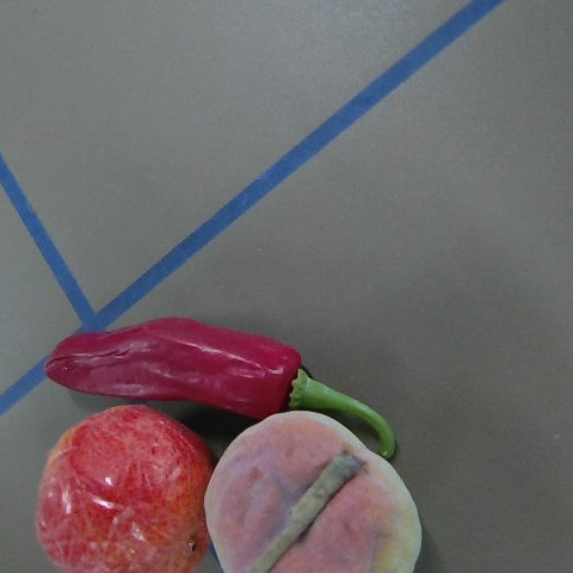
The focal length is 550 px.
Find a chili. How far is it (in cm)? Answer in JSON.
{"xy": [176, 365], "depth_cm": 24.5}
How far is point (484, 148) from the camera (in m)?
0.244
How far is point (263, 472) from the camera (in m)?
0.201
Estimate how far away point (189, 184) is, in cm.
29.3
